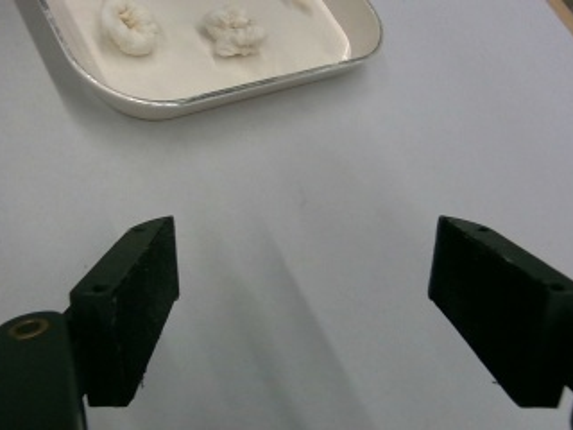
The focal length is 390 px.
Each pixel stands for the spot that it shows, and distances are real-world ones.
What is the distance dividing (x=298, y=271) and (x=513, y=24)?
27.3 centimetres

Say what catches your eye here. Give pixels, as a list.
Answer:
- tray (160, 99)

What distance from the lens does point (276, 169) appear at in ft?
0.53

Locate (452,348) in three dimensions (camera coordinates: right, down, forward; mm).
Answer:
(67, 54, 161)

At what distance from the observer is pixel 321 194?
0.17 m

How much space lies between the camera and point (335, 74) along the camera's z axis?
187mm

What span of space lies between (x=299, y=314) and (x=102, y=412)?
2.74 inches

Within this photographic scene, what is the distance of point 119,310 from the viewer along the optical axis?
6.4cm

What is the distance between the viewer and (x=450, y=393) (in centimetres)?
15.2

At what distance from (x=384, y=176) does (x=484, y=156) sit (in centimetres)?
7.4

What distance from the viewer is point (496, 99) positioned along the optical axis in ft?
0.81

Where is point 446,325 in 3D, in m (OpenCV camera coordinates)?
(0.066, 0.046, 0.164)

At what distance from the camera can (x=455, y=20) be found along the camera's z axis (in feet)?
0.87

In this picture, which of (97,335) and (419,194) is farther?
(419,194)

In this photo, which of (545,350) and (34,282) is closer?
(545,350)

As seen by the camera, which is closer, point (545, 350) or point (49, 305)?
point (545, 350)

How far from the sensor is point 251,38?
0.547ft

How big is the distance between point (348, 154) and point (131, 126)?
3.71 inches
